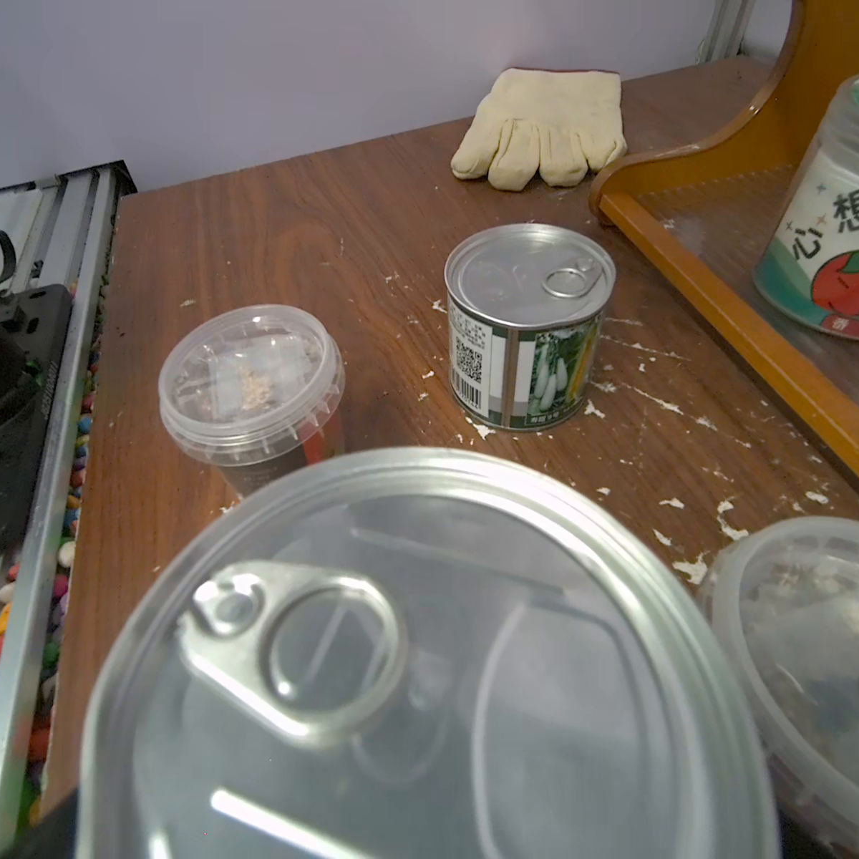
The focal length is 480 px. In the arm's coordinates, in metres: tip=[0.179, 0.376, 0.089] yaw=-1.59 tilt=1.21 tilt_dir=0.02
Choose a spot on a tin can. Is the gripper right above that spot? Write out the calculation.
Tin can: pixel (530, 275)
Spot straight below the gripper: (433, 771)
Error right in the picture ≈ 0.049 m
Error up in the picture ≈ 0.161 m
Picture right, in the arm's axes = (cos(yaw), sin(yaw)) = (cos(-1.59), sin(-1.59)) = (-0.019, -1.000)
Picture up, in the arm's axes = (-sin(yaw), cos(yaw)) = (1.000, -0.019)
Move = error right · picture right + error up · picture up = 0.049 · (-0.019, -1.000) + 0.161 · (1.000, -0.019) = (0.160, -0.052) m
Goal = tip + move = (0.179, 0.376) + (0.160, -0.052) = (0.339, 0.324) m
Length of the move = √(0.160² + (-0.052)²) = 0.168 m
Lined up (within 0.02 m)? 0.168 ≥ 0.02, so no
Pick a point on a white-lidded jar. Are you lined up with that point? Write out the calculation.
White-lidded jar: pixel (253, 377)
Spot straight below the gripper: (433, 771)
Error right in the picture ≈ -0.065 m
Error up in the picture ≈ 0.111 m
Picture right, in the arm's axes = (cos(yaw), sin(yaw)) = (cos(-1.59), sin(-1.59)) = (-0.019, -1.000)
Picture up, in the arm's axes = (-sin(yaw), cos(yaw)) = (1.000, -0.019)
Move = error right · picture right + error up · picture up = -0.065 · (-0.019, -1.000) + 0.111 · (1.000, -0.019) = (0.112, 0.063) m
Goal = tip + move = (0.179, 0.376) + (0.112, 0.063) = (0.291, 0.439) m
Length of the move = √(0.112² + 0.063²) = 0.129 m
Lined up (within 0.02 m)? 0.129 ≥ 0.02, so no
